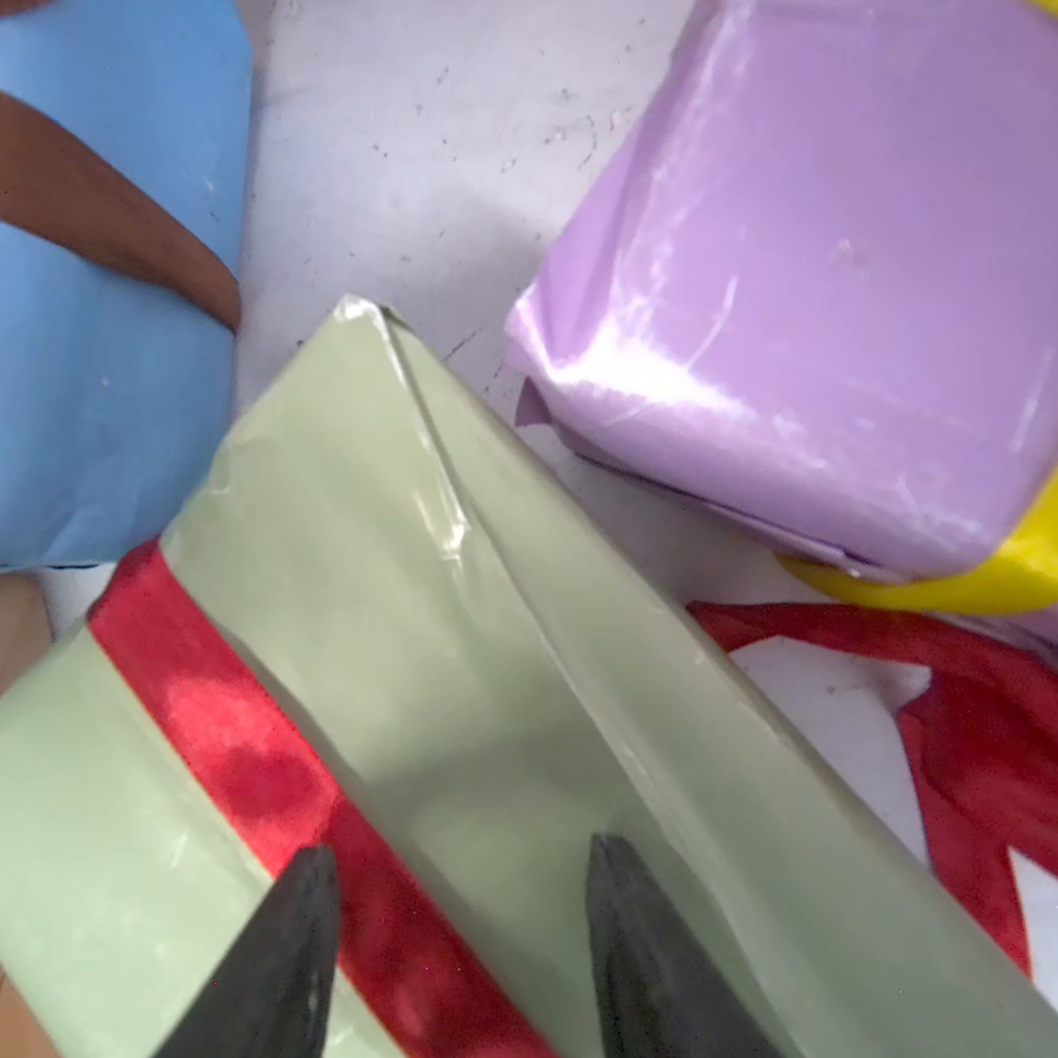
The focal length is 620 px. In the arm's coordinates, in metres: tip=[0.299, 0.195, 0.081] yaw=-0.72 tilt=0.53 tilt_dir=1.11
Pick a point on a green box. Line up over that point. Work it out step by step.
Green box: pixel (443, 577)
Where the gripper would land: (457, 876)
Gap right in the picture ≈ -0.001 m
Gap up in the picture ≈ 0.043 m
Picture right, in the arm's axes = (cos(yaw), sin(yaw)) = (cos(-0.72), sin(-0.72)) = (0.752, -0.659)
Picture up, in the arm's axes = (-sin(yaw), cos(yaw)) = (0.659, 0.752)
Move = gap right · picture right + gap up · picture up = -0.001 · (0.752, -0.659) + 0.043 · (0.659, 0.752) = (0.028, 0.033) m
Goal = tip + move = (0.299, 0.195) + (0.028, 0.033) = (0.327, 0.228) m
Length of the move = √(0.028² + 0.033²) = 0.043 m
Already lined up (within 0.02 m)? 0.043 ≥ 0.02, so no
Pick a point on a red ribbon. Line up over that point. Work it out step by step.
Red ribbon: pixel (250, 742)
Where the gripper would land: (457, 876)
Gap right in the picture ≈ -0.035 m
Gap up in the picture ≈ 0.017 m
Picture right, in the arm's axes = (cos(yaw), sin(yaw)) = (cos(-0.72), sin(-0.72)) = (0.752, -0.659)
Picture up, in the arm's axes = (-sin(yaw), cos(yaw)) = (0.659, 0.752)
Move = gap right · picture right + gap up · picture up = -0.035 · (0.752, -0.659) + 0.017 · (0.659, 0.752) = (-0.015, 0.036) m
Goal = tip + move = (0.299, 0.195) + (-0.015, 0.036) = (0.284, 0.231) m
Length of the move = √((-0.015)² + 0.036²) = 0.039 m
Already lined up (within 0.02 m)? 0.039 ≥ 0.02, so no
